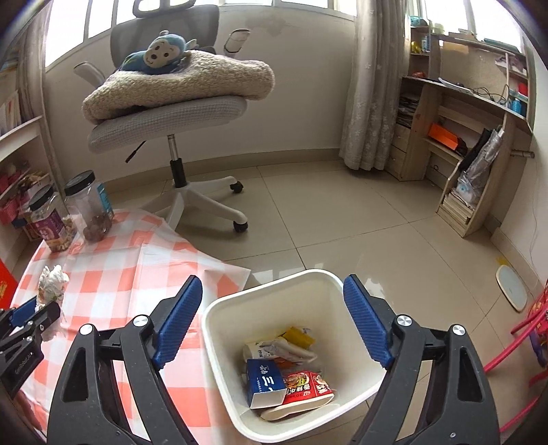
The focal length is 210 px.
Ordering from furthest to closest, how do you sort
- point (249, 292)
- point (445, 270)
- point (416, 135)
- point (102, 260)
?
point (416, 135)
point (445, 270)
point (102, 260)
point (249, 292)

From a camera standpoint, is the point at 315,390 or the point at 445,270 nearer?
the point at 315,390

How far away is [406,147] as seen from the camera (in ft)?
3.554

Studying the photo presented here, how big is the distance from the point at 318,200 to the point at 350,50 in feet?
3.450

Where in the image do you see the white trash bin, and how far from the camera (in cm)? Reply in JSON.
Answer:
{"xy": [219, 328], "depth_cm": 29.9}

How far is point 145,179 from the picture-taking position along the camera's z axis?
116.8 cm

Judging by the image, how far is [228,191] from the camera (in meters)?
1.073

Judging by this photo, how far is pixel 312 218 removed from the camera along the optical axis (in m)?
0.895

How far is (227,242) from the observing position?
777 mm

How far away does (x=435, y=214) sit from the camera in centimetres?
93.7

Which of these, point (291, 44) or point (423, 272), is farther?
point (291, 44)

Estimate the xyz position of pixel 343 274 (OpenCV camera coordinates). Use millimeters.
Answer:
(229, 167, 662)

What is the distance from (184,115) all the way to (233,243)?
1.585 feet

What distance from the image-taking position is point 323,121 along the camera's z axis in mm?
1253

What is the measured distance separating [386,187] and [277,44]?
1.076 metres

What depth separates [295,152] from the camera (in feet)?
4.398

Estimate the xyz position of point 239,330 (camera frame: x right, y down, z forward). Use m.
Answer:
(-0.062, 0.192, 0.343)

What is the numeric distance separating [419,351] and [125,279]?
1.389 ft

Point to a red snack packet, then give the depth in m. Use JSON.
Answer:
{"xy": [310, 389], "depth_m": 0.280}

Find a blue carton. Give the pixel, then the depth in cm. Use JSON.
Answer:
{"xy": [265, 380], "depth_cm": 29.2}
